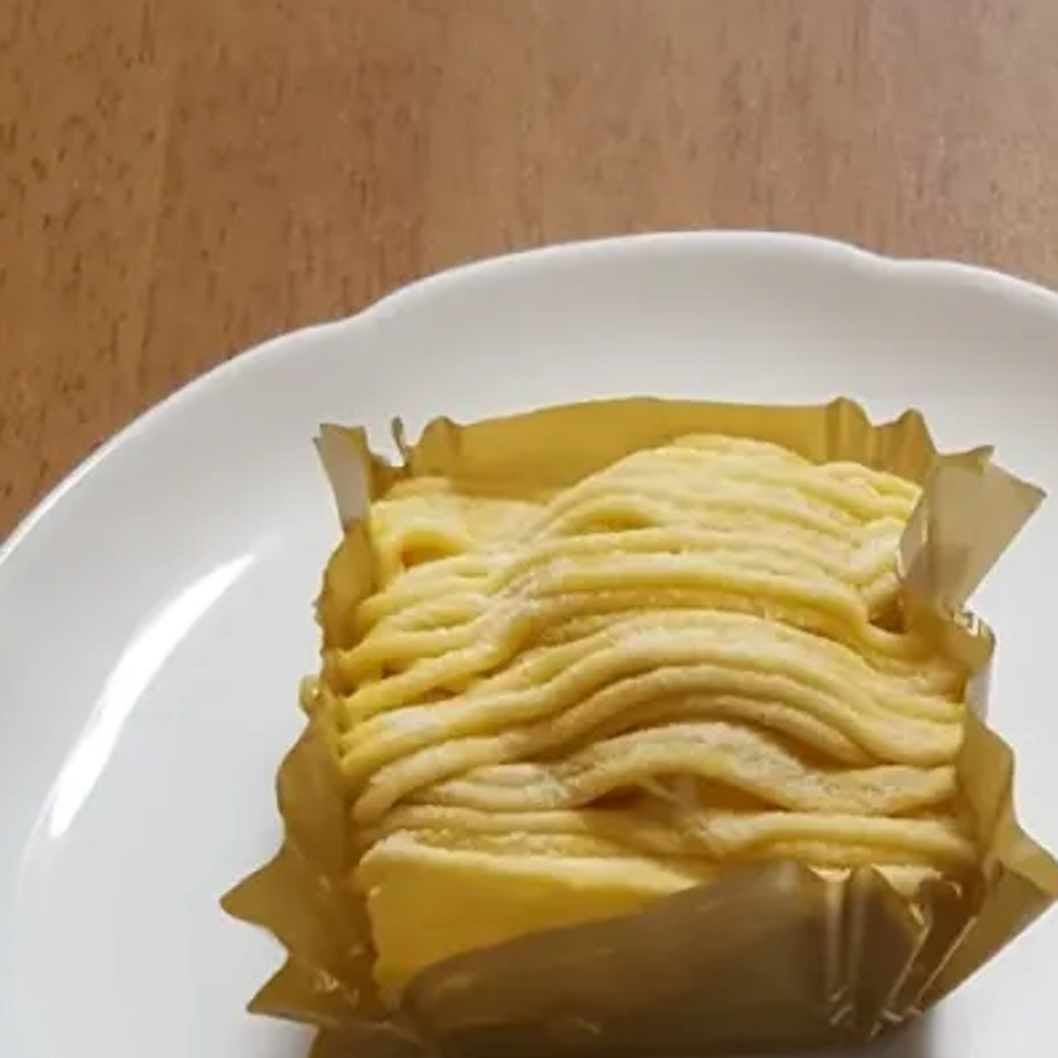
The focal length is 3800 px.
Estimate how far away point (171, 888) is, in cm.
45.5
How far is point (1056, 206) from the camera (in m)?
0.544
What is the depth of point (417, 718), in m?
0.427
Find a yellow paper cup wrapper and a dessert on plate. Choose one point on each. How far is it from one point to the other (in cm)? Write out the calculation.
Yellow paper cup wrapper: at (712, 926), depth ~ 41.5 cm
Dessert on plate: at (643, 736), depth ~ 42.1 cm
Offset across the image ~ 2.2 cm
Depth offset = 42.1 - 41.5 = 0.6 cm
Straight-line distance = sqrt(offset across the image**2 + depth offset**2) = sqrt(2.2**2 + 0.6**2) = 2.3 cm
